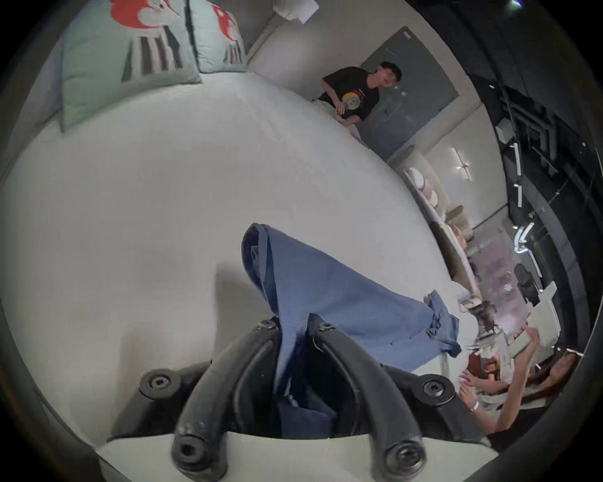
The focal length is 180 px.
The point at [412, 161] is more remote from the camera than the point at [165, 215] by 2.32 m.
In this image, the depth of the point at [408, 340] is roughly 0.25 m.
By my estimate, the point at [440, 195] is 2.89 m from the camera.
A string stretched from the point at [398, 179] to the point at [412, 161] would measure 1.84 m.
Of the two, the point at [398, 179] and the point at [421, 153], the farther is the point at [421, 153].
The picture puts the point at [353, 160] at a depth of 0.67 m.
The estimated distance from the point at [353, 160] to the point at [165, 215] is 0.70 m.
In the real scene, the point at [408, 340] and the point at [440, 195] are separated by 3.91 m, point to point.
